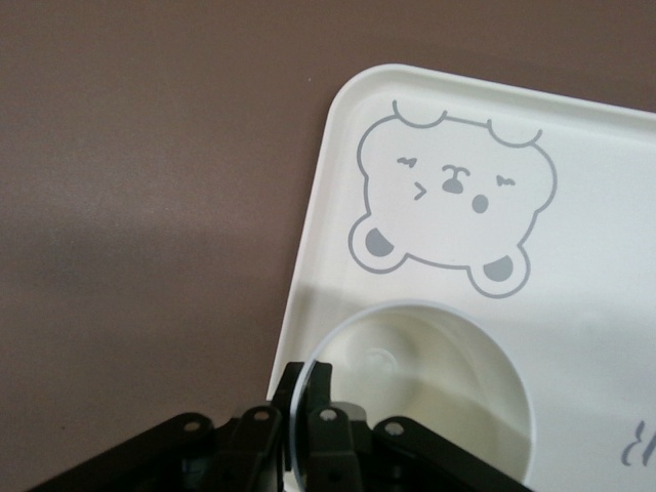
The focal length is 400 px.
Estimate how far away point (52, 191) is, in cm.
21.6
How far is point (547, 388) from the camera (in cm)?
20.0
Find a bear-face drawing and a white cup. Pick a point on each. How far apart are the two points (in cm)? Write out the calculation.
Bear-face drawing: pixel (451, 200), depth ≈ 20.4 cm
White cup: pixel (425, 395), depth ≈ 19.0 cm
Offset across the image ≈ 9.7 cm
Depth offset = 20.4 − 19.0 = 1.4 cm
Total distance = √(offset across the image² + depth offset²) = √(9.7² + 1.4²) = 9.8 cm
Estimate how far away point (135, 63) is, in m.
0.217
